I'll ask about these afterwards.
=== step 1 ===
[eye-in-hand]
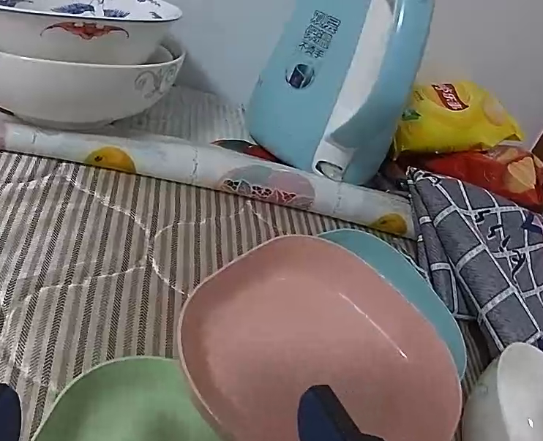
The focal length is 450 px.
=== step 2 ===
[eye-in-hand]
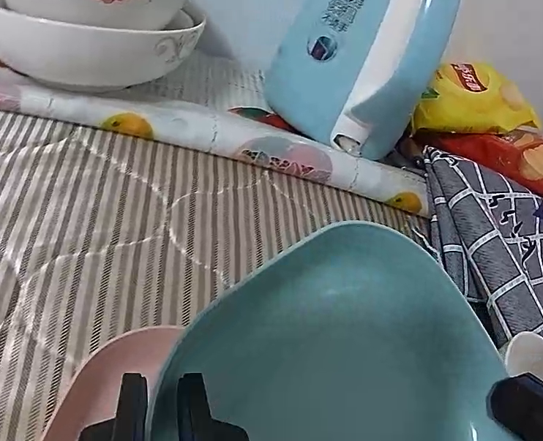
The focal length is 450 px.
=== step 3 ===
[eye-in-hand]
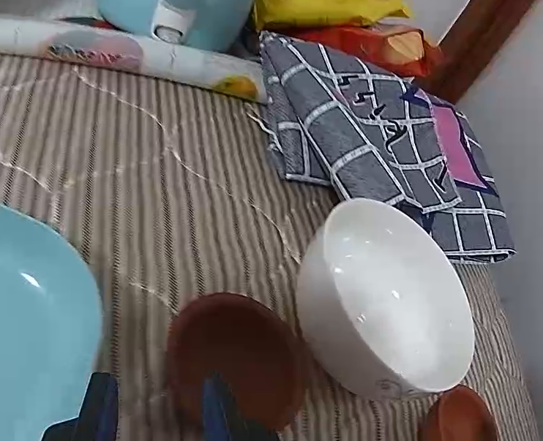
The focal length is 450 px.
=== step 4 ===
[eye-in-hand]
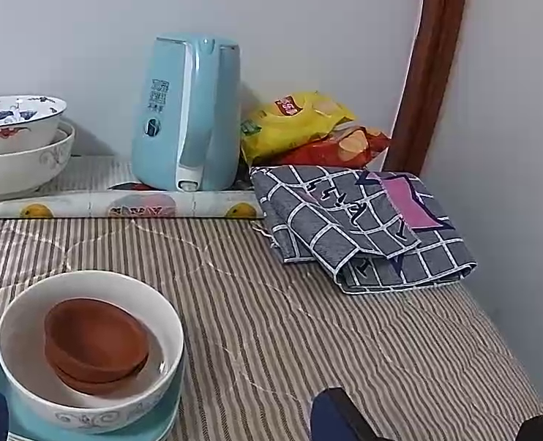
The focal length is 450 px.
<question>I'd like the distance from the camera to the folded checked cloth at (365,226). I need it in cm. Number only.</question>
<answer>55.3</answer>
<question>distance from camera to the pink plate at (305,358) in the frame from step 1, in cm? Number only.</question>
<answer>22.4</answer>
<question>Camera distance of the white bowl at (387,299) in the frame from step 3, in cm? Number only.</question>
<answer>28.7</answer>
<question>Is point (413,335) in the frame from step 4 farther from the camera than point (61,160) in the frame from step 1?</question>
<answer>Yes.</answer>
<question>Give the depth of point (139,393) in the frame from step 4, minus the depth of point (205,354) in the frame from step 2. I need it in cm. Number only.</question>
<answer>13.6</answer>
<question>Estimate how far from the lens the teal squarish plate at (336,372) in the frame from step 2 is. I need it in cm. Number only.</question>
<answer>15.6</answer>
